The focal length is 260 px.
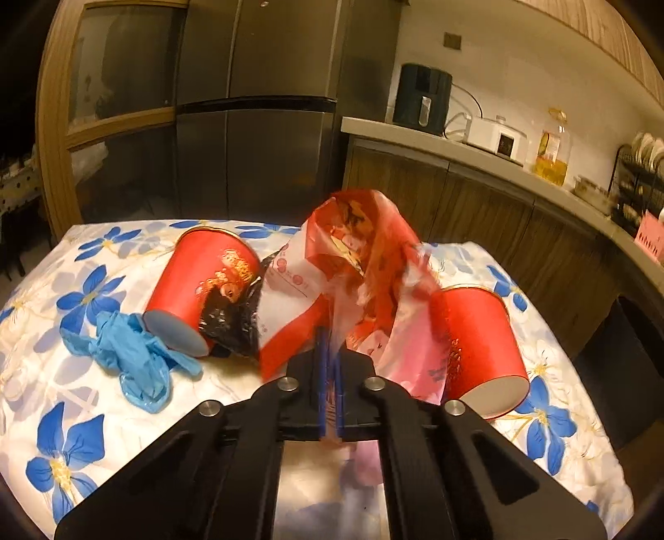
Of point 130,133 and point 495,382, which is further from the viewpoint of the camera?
point 130,133

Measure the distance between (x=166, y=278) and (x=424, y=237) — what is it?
758mm

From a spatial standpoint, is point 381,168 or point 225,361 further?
point 381,168

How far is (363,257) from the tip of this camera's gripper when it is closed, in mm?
46

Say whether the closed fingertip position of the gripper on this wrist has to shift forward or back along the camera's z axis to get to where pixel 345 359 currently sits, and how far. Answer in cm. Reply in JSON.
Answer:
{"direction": "back", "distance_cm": 3.5}

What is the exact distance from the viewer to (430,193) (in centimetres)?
70.0

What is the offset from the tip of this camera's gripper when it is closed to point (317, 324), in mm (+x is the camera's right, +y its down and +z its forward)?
(-6, -9, -7)

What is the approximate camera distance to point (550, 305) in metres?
0.664

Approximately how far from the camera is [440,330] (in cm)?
12.2

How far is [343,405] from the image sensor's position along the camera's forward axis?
0.072 metres

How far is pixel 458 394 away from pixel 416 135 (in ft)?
2.279

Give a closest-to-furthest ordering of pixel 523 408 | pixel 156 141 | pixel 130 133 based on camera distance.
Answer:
pixel 523 408
pixel 130 133
pixel 156 141

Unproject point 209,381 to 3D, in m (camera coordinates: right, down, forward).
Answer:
(-0.078, 0.071, 0.143)

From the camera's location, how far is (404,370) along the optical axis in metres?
0.116

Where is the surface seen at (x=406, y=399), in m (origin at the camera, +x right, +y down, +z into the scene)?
(0.023, 0.039, 0.069)

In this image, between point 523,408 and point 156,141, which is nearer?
point 523,408

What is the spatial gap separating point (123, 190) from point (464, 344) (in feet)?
4.068

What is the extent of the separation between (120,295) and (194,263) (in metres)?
0.115

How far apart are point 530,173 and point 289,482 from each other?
32.26 inches

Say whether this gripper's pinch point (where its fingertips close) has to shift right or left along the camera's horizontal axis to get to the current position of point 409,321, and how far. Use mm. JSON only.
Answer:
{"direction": "right", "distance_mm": 41}

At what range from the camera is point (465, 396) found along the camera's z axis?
0.380ft

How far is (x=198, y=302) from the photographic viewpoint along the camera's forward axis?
138 mm

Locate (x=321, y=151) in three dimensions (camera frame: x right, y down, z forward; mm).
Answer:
(-23, -329, 653)

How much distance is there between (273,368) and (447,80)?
115.1cm

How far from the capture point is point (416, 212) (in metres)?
0.747

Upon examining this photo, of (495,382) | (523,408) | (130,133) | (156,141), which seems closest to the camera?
(495,382)

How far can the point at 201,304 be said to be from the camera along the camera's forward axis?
0.455 feet
